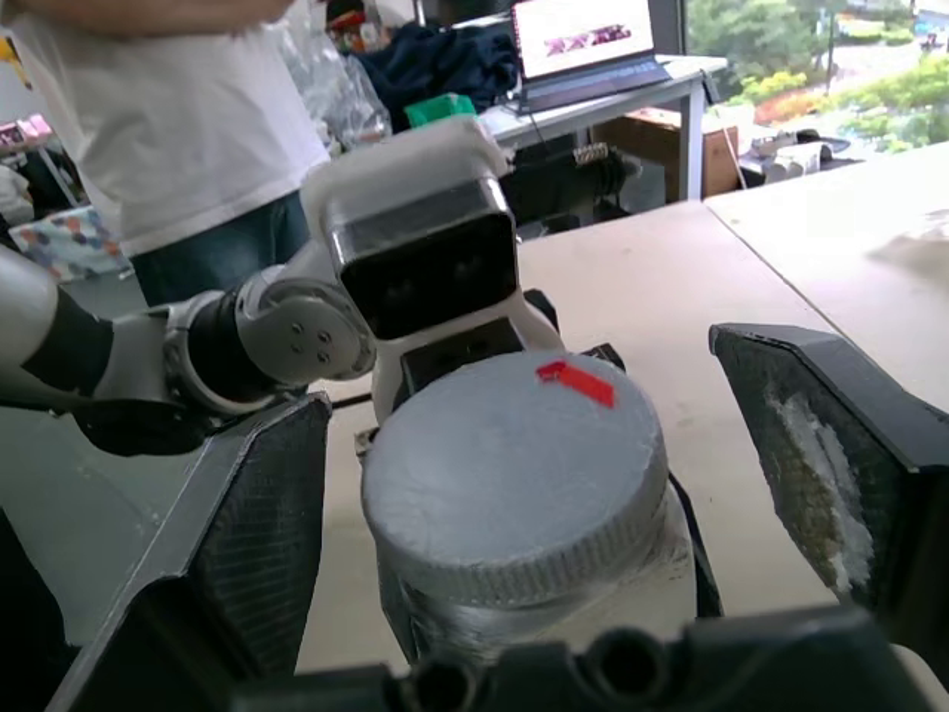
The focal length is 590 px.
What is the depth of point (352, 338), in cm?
25.9
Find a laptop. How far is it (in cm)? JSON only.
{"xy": [584, 51], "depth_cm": 136.1}
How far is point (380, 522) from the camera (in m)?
0.09
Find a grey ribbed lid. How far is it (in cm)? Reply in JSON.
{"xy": [512, 488], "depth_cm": 8.1}
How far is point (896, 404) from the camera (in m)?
0.06
